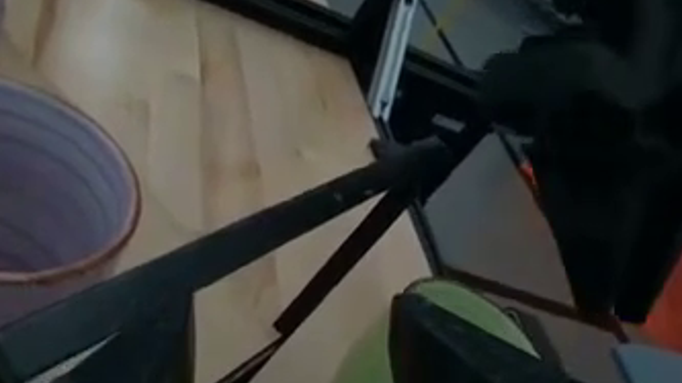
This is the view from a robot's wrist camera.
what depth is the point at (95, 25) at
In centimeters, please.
~54.6 centimeters.
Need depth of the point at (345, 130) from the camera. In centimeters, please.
~65.7 centimeters.
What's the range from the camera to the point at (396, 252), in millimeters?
~546 millimeters.
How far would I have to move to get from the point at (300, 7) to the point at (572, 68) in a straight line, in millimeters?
~561 millimeters.
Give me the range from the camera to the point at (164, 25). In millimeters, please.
~613 millimeters.
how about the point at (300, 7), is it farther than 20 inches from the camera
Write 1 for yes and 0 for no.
1
